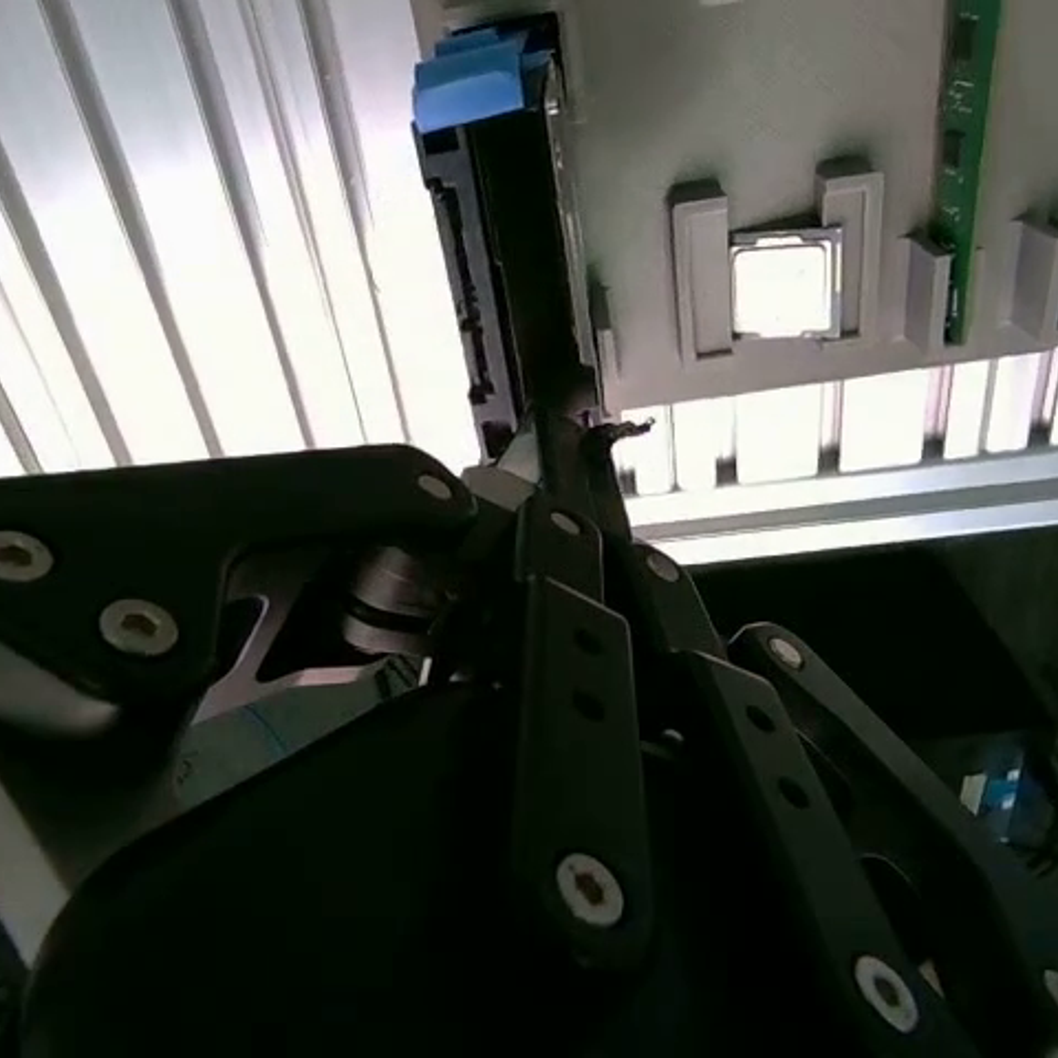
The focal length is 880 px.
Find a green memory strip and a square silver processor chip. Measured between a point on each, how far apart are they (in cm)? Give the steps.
Green memory strip: at (955, 197), depth ≈ 26.3 cm
Square silver processor chip: at (785, 270), depth ≈ 28.4 cm
Difference in the image plane ≈ 4.8 cm
Depth difference = 28.4 - 26.3 = 2.1 cm
Straight-line distance = √(difference in the image plane² + depth difference²) = √(4.8² + 2.1²) = 5.2 cm
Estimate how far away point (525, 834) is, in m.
0.066
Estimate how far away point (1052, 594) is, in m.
1.308
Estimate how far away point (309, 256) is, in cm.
30.5
